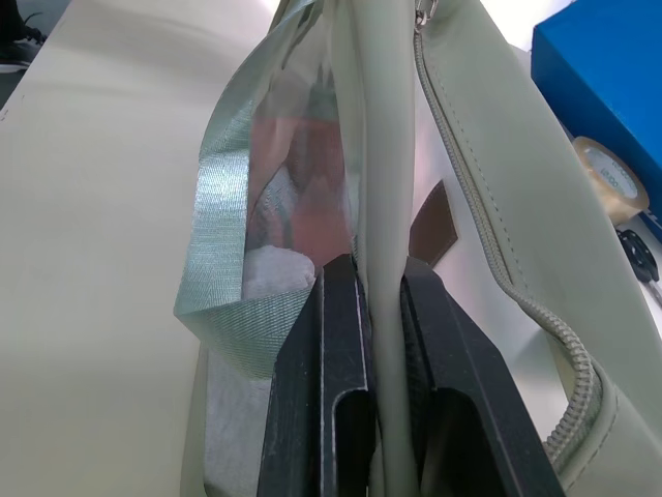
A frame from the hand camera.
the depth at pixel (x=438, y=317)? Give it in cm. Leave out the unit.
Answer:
6.4
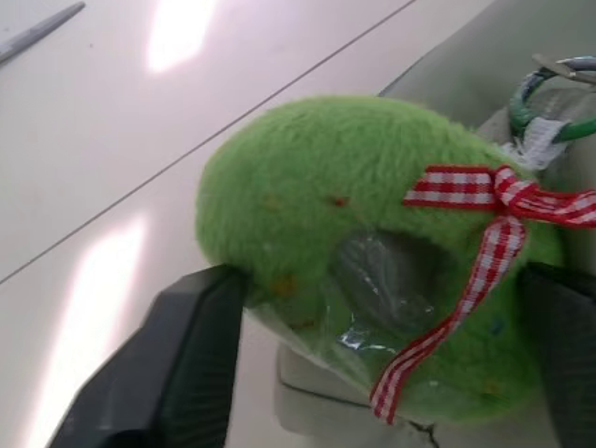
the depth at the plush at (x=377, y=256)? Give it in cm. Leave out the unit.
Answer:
9.7
